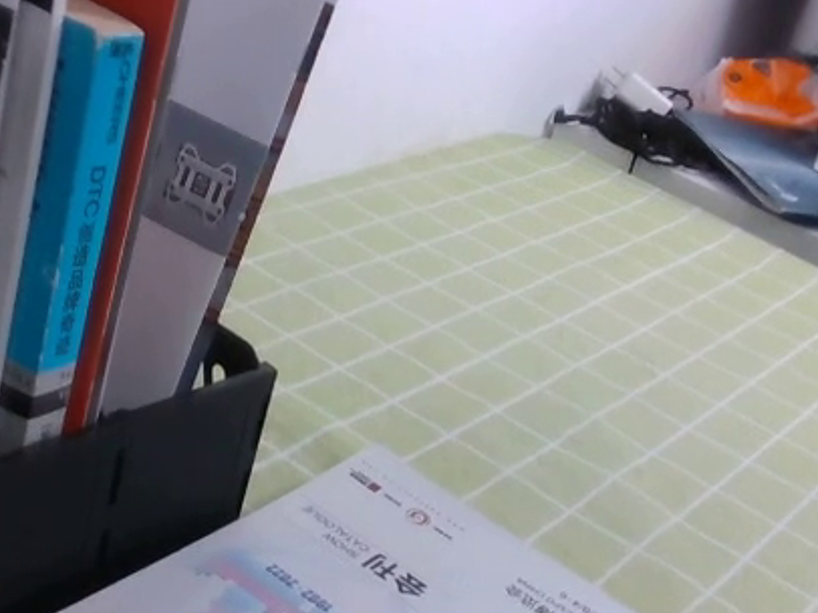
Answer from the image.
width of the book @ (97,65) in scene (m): 0.02
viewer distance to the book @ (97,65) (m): 0.35
